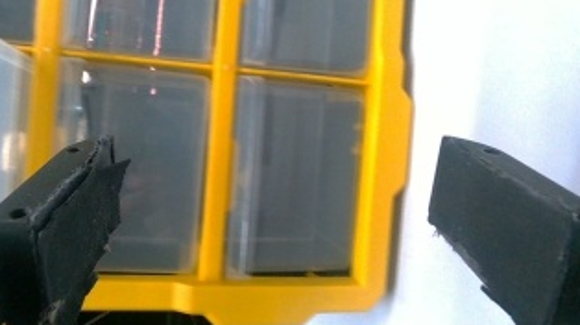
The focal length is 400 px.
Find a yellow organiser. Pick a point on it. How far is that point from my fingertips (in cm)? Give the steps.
Where the fingertips would meet: pixel (274, 159), depth ≈ 11.4 cm
Yellow organiser: pixel (215, 45), depth ≈ 23.0 cm
Ahead = object depth − fingertip depth = 23.0 − 11.4 = 11.6 cm
Right of the fingertips ≈ -2.4 cm
Down from the fingertips ≈ -5.8 cm
Total distance = √(ahead² + right² + down²) = √(11.6² + (-2.4)² + (-5.8)²) = 13.2 cm
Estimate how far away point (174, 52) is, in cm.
22.7
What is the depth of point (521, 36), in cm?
17.2
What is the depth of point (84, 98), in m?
0.216
